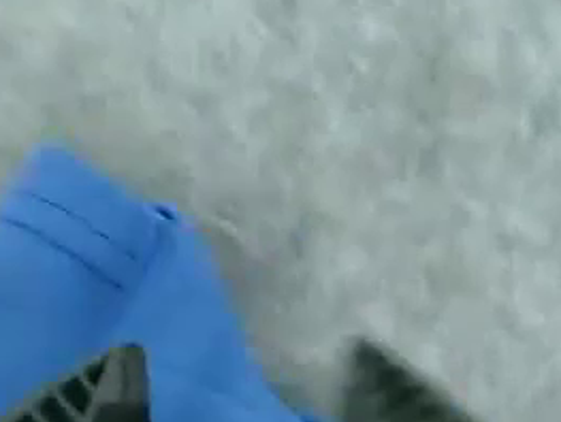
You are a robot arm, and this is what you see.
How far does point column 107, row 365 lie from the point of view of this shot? 4.7 inches
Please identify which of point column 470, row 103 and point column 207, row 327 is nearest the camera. point column 207, row 327
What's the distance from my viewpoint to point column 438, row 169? 8.5 inches
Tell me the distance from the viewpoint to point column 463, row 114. 8.6 inches
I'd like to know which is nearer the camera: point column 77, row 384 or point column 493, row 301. point column 77, row 384
